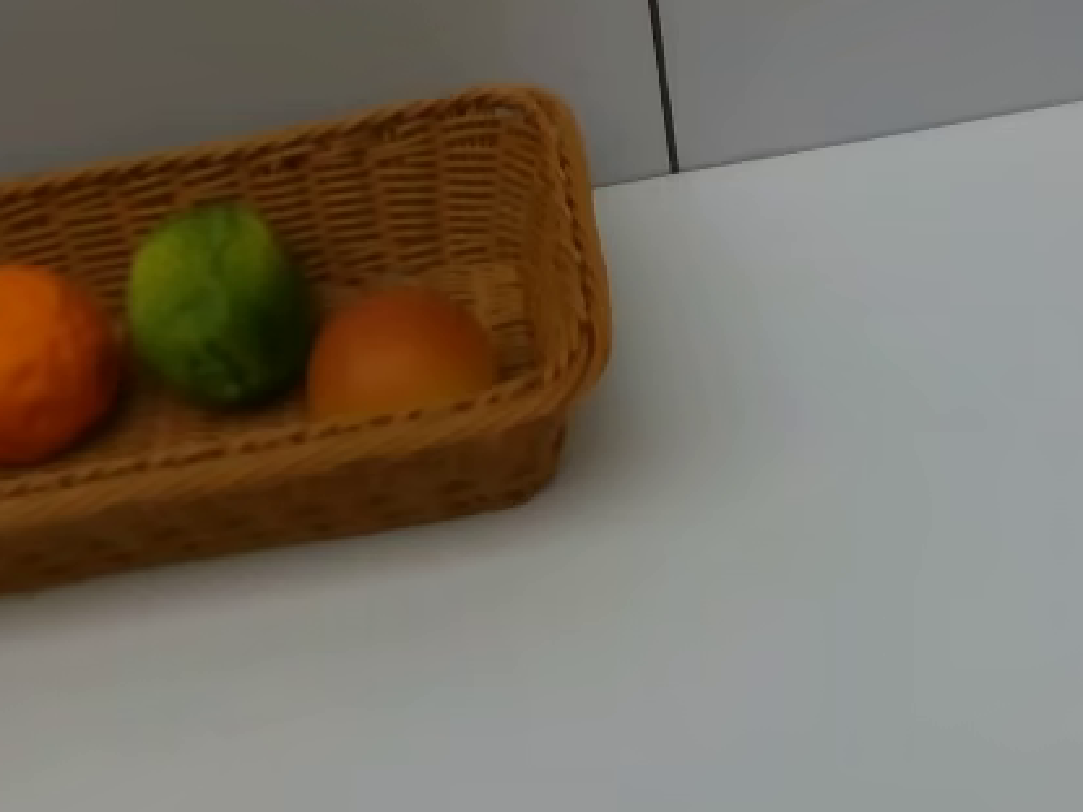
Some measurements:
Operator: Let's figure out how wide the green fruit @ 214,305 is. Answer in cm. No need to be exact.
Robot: approx. 7 cm
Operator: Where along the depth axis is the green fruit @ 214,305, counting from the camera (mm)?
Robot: approx. 552 mm
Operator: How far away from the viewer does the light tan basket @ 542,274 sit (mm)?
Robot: approx. 593 mm
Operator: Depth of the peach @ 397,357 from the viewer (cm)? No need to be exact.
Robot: approx. 53 cm
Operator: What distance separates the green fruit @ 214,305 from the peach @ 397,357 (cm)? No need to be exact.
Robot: approx. 7 cm
